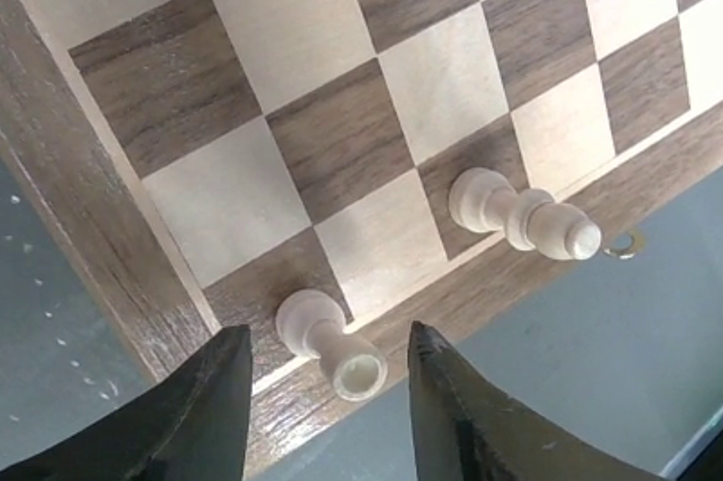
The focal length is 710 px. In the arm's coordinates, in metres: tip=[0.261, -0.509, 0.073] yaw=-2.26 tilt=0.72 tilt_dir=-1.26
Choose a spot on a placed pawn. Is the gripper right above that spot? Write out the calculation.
Placed pawn: at (311, 319)
Where the gripper would land: (284, 306)
Offset right in the picture ≈ 0.005 m
Offset up in the picture ≈ -0.003 m
Picture right, in the arm's axes = (cos(yaw), sin(yaw)) = (cos(-2.26), sin(-2.26)) = (-0.636, -0.772)
Picture up, in the arm's axes = (-sin(yaw), cos(yaw)) = (0.772, -0.636)
Move = offset right · picture right + offset up · picture up = 0.005 · (-0.636, -0.772) + (-0.003) · (0.772, -0.636) = (-0.005, -0.002) m
New position = tip + move = (0.261, -0.509) + (-0.005, -0.002) = (0.256, -0.511) m
Length of the move = √((-0.005)² + (-0.002)²) = 0.005 m
Lined up (within 0.02 m)? 0.005 < 0.02, so yes
